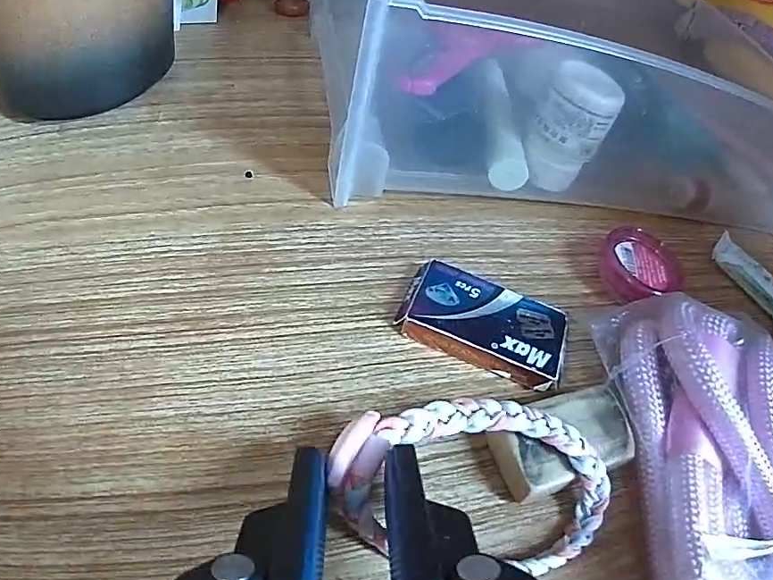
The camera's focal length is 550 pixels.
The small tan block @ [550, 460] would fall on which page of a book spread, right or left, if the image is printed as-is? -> Right
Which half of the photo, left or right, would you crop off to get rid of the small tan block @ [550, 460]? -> Right
